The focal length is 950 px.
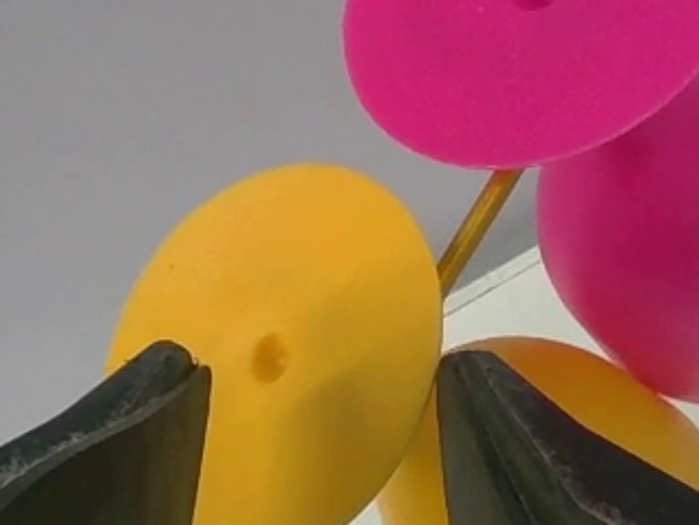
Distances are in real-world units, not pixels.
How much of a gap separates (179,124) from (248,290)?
311 millimetres

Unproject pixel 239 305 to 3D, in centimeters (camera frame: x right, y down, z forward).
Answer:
(-1.9, 0.7, 16.1)

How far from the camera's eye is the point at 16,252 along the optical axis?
51.1 centimetres

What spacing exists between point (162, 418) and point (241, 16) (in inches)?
12.66

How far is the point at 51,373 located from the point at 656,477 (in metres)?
0.569

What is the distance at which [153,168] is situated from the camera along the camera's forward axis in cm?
47.8

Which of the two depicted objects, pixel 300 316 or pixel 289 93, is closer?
pixel 300 316

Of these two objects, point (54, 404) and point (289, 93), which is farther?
point (54, 404)

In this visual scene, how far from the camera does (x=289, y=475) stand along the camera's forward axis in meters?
0.151

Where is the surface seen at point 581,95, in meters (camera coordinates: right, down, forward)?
(0.036, -0.026, 0.150)

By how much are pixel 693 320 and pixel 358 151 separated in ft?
0.933

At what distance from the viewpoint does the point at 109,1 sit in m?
0.392

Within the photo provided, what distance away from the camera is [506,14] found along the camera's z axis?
0.163m

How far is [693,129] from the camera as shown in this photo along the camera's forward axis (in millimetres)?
217

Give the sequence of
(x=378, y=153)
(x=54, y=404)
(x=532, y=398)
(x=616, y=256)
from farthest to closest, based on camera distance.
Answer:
(x=54, y=404)
(x=378, y=153)
(x=616, y=256)
(x=532, y=398)

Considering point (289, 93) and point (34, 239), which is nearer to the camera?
point (289, 93)

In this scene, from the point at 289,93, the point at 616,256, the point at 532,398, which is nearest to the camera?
the point at 532,398

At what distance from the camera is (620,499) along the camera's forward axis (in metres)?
0.087

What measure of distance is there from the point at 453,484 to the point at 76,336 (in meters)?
0.484

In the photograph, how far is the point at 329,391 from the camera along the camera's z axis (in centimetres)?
15.1

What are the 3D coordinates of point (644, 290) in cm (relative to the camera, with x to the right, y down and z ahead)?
(7.1, 0.7, 22.9)

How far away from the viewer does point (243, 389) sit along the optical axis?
156mm

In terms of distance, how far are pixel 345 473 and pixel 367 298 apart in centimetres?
2.7
